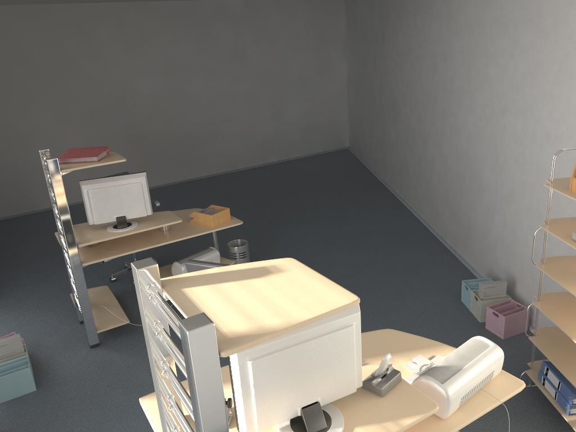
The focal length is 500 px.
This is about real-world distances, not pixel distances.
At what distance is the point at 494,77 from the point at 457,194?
4.45ft

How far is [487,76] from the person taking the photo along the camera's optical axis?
421 centimetres

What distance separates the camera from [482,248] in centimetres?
461

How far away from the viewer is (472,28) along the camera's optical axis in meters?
4.40

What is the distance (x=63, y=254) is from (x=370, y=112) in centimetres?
576

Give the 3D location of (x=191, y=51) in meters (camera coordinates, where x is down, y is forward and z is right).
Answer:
(-2.78, 8.44, -1.63)

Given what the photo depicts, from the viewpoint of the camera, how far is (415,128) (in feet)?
20.4

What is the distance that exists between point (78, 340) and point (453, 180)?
3866mm

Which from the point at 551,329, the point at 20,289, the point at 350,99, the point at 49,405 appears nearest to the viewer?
the point at 551,329

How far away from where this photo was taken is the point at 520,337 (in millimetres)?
3770

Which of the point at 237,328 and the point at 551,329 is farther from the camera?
the point at 551,329

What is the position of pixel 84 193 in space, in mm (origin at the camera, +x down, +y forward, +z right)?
(-176, 3949, -1614)

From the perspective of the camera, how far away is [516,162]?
387 centimetres

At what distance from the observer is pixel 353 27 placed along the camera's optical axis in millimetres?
9167

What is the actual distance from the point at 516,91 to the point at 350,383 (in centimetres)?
288

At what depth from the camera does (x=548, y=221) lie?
287 cm

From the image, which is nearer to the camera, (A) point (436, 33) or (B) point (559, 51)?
(B) point (559, 51)

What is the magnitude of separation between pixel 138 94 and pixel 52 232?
2695 millimetres

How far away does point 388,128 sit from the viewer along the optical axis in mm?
7415

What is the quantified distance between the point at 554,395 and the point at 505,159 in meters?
1.89

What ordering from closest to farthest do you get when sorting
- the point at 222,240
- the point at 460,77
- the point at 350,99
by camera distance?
the point at 460,77 < the point at 222,240 < the point at 350,99

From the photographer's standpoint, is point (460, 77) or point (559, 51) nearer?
point (559, 51)

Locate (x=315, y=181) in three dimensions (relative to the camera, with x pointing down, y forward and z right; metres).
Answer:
(-0.58, 8.35, 0.47)
